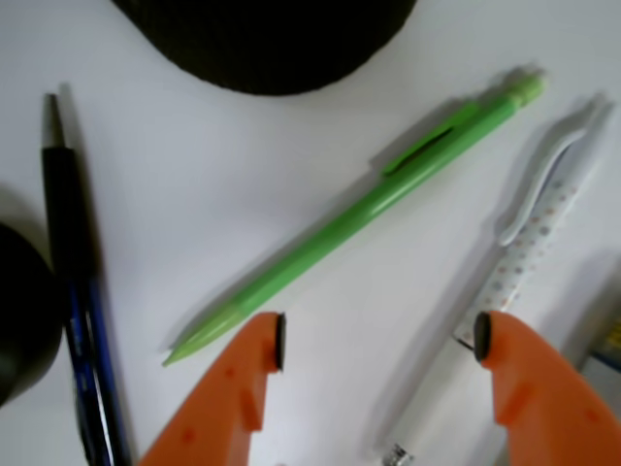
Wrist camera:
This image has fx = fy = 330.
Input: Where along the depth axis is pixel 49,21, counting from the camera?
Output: 9.9 centimeters
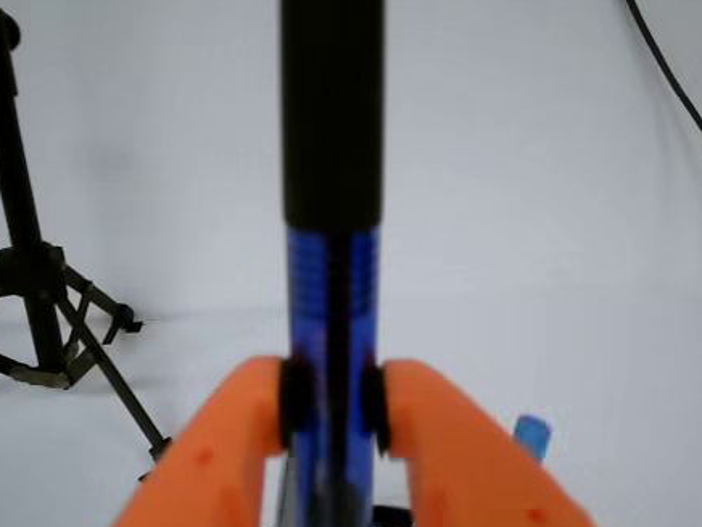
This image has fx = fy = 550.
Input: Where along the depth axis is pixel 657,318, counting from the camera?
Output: 44.9 centimeters
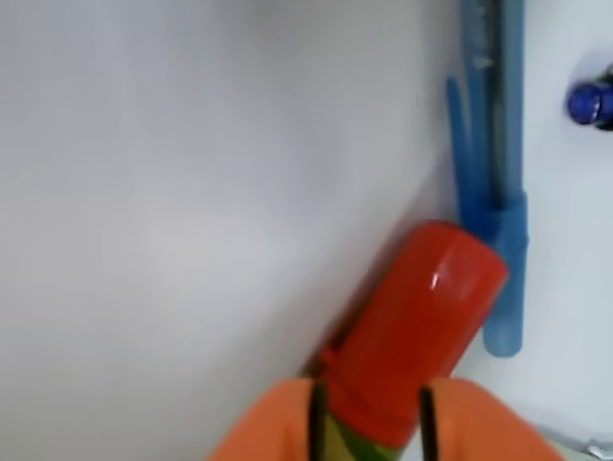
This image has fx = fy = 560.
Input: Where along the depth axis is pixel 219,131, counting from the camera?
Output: 7.1 centimeters
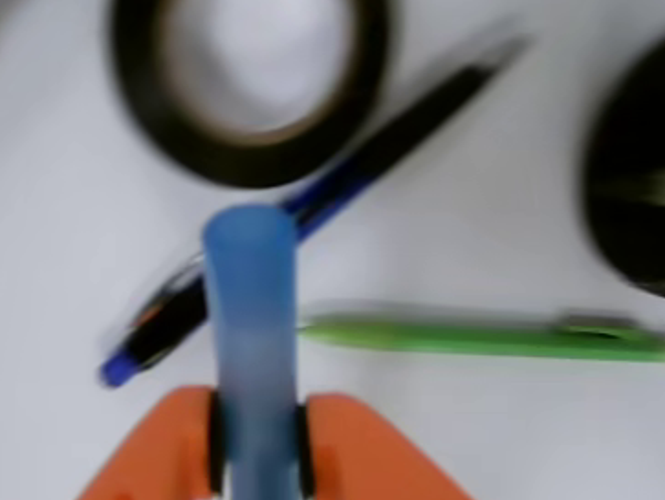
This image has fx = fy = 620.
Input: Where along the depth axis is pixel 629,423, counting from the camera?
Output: 23.2 centimeters
